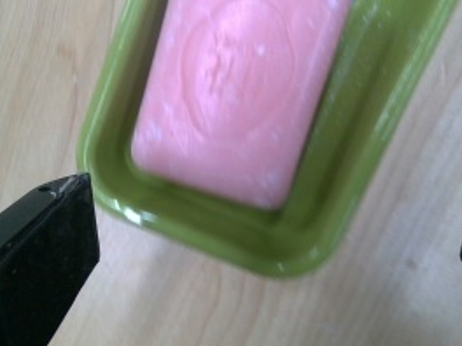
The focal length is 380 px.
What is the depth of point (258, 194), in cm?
11.6
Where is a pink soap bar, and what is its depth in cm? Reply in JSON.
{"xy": [254, 21], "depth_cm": 10.5}
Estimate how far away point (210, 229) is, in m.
0.12
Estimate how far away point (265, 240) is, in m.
0.13
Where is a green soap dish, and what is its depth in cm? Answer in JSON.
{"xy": [279, 242], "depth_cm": 13.0}
